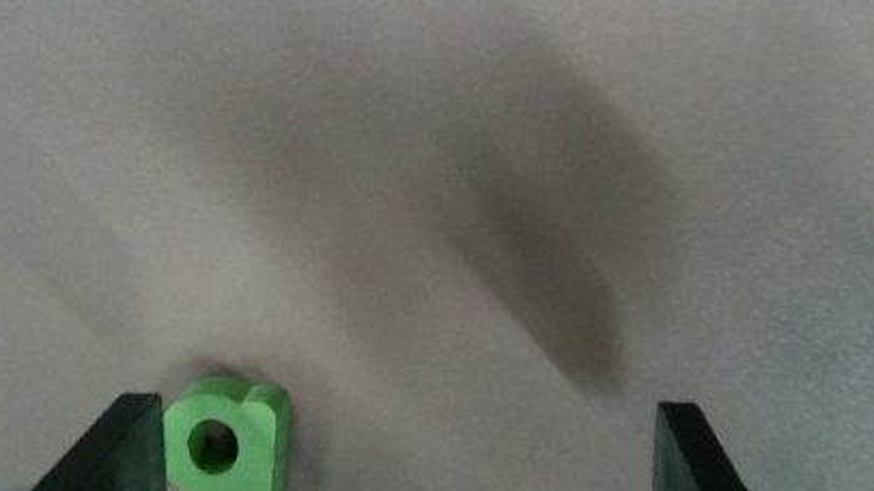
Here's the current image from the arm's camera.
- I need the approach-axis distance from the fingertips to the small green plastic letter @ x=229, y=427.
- 11 millimeters
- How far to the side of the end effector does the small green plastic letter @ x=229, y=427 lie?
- 39 millimeters to the left
